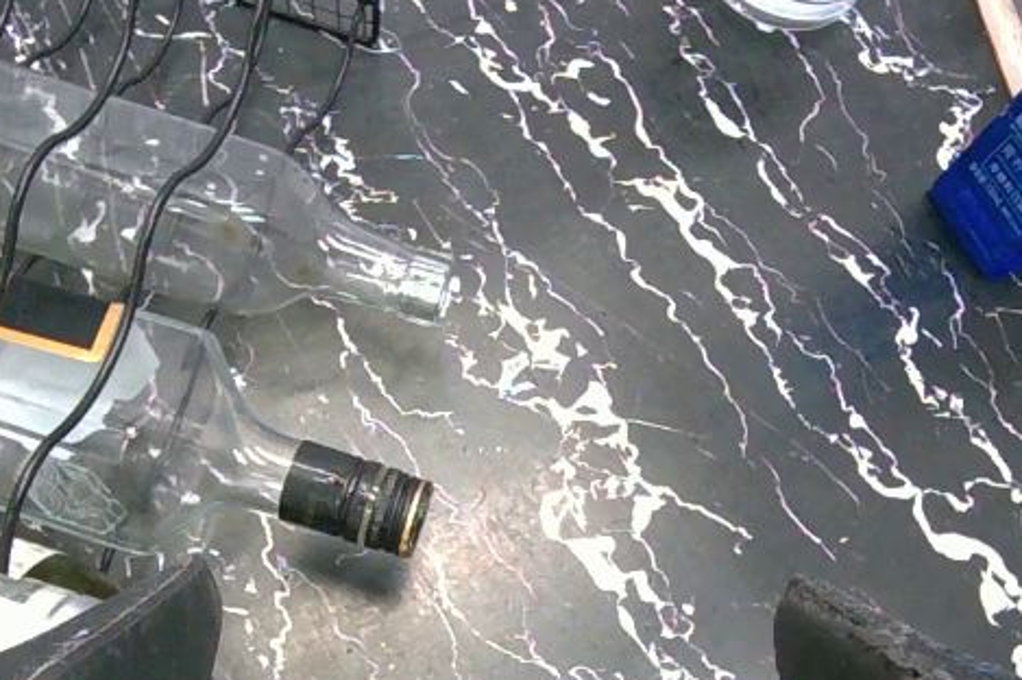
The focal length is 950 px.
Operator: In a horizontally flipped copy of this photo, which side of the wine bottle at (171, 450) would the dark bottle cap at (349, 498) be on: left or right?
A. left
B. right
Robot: A. left
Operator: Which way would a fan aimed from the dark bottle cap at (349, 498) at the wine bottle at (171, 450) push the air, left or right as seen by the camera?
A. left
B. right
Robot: A. left
